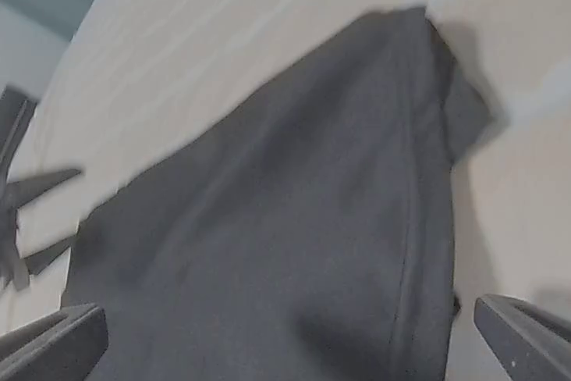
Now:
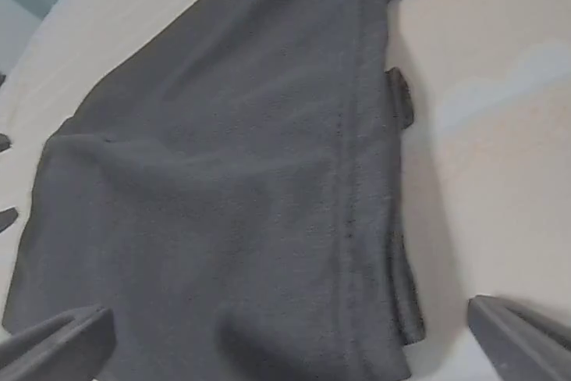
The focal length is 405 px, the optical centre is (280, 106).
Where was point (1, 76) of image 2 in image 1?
[32, 103]
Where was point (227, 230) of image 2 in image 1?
out of view
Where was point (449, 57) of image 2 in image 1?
[527, 263]
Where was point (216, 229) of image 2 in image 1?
out of view
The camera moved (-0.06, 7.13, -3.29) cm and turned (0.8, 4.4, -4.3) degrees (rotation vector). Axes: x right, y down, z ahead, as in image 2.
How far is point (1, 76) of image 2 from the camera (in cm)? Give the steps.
Match in image 1: (32, 103)
Lens distortion: too large to triangulate
Depth: about 220.1 cm
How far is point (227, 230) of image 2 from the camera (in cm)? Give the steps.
Match in image 1: out of view, so can't triangulate
Depth: about 15.2 cm
